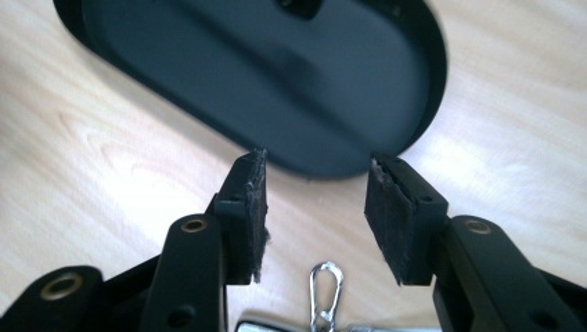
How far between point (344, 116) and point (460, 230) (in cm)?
15.5

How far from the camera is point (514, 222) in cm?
20.0

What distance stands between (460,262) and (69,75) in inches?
11.40

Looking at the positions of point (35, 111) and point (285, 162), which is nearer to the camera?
point (285, 162)

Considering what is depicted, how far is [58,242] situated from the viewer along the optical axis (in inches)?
8.60

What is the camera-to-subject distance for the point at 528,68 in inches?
8.46

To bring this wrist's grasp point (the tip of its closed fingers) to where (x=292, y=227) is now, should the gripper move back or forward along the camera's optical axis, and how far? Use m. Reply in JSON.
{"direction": "forward", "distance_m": 0.096}

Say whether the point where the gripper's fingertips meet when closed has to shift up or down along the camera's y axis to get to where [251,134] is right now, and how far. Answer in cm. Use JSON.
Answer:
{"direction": "up", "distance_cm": 2.9}

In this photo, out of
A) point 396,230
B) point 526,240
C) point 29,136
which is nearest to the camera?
point 396,230

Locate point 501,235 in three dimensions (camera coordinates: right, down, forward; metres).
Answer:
(0.046, 0.015, 0.066)

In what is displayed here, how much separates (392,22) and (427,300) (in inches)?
7.77

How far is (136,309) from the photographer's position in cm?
6.2

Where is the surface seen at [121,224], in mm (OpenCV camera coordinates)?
(-125, 43, 217)

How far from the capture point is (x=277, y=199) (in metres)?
0.212

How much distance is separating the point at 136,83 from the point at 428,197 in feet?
0.760

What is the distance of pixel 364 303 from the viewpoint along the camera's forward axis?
19.8cm

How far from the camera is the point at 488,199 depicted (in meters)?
0.203

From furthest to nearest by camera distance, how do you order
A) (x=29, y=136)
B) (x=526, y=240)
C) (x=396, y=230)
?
(x=29, y=136) > (x=526, y=240) > (x=396, y=230)

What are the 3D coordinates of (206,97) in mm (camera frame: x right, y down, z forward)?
(-64, -51, 225)

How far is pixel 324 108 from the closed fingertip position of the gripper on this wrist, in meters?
0.116

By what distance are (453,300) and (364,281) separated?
0.463 ft

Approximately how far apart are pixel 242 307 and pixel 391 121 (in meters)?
0.165

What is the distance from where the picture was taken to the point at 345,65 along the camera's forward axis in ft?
0.723

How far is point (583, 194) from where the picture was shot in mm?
200

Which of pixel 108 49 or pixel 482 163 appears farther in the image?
pixel 108 49

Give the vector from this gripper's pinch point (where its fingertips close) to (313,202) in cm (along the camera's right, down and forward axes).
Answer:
(0.6, 1.9, 9.8)

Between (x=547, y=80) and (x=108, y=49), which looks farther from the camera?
(x=108, y=49)
